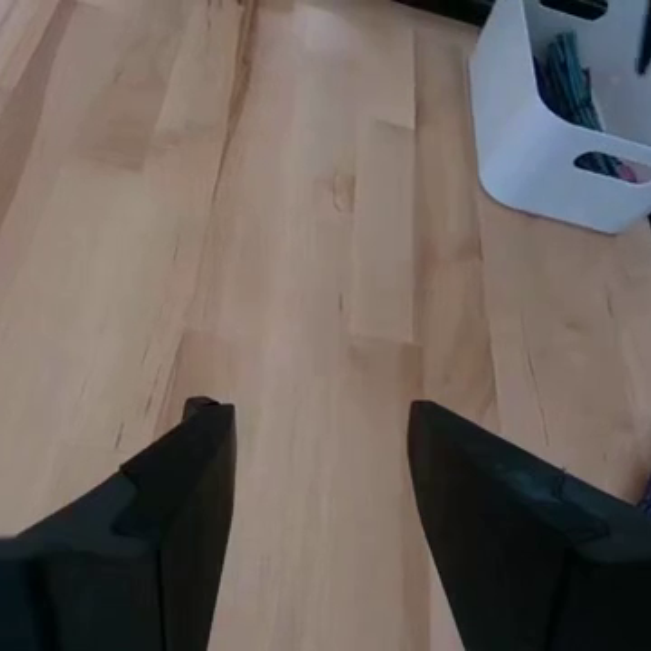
My fingers need to get to the white bin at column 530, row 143. Left or right, up or down, forward or back, by how much each?
[1] 16 centimeters right, then 4 centimeters down, then 31 centimeters forward
[2] 16 centimeters left, then 4 centimeters up, then 31 centimeters forward
[3] 16 centimeters left, then 4 centimeters down, then 31 centimeters forward
[4] 16 centimeters right, then 4 centimeters up, then 31 centimeters forward
[4] 16 centimeters right, then 4 centimeters up, then 31 centimeters forward
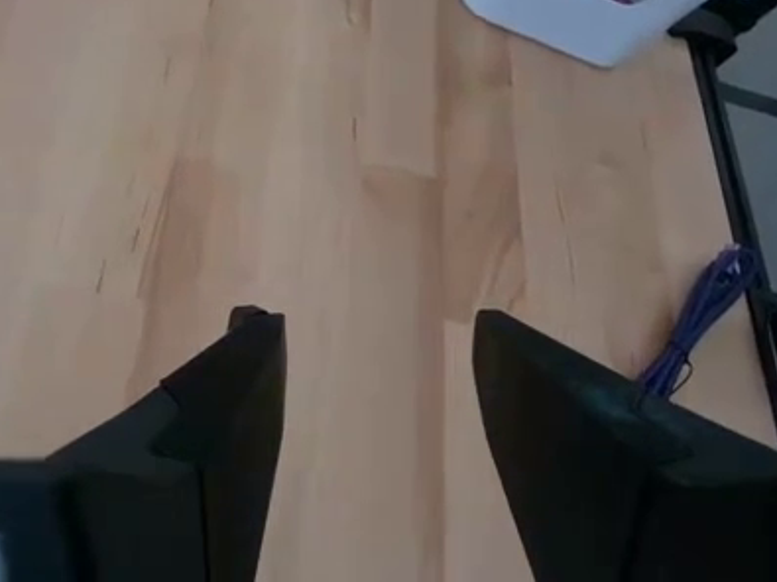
My fingers need to get to the white bin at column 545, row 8. Left or right, up or down, forward or back, by how much each?
[1] 12 centimeters right, then 5 centimeters up, then 33 centimeters forward
[2] 12 centimeters left, then 5 centimeters down, then 33 centimeters forward
[3] 12 centimeters left, then 5 centimeters up, then 33 centimeters forward
[4] 12 centimeters right, then 5 centimeters down, then 33 centimeters forward
[1] 12 centimeters right, then 5 centimeters up, then 33 centimeters forward
